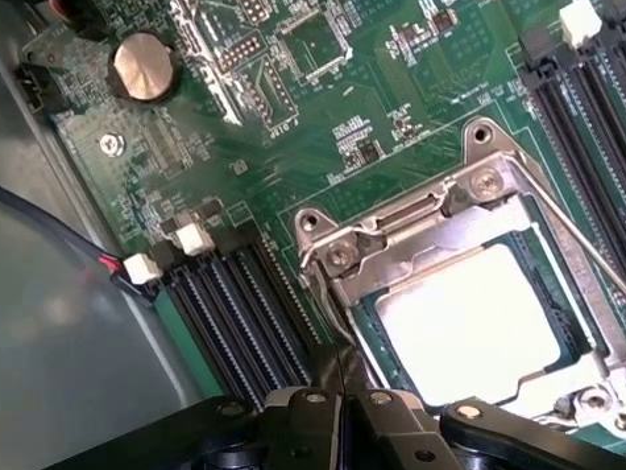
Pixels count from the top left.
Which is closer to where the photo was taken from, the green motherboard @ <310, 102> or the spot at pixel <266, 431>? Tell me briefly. The spot at pixel <266, 431> is closest.
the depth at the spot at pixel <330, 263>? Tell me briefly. Maybe 0.16 m.
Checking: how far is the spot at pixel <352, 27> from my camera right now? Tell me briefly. It's 0.15 m away.
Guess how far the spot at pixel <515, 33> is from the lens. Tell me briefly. 0.14 m or so.
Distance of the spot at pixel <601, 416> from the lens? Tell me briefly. The camera is 0.15 m from the spot at pixel <601, 416>.
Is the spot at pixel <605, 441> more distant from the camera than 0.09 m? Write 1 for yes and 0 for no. 1
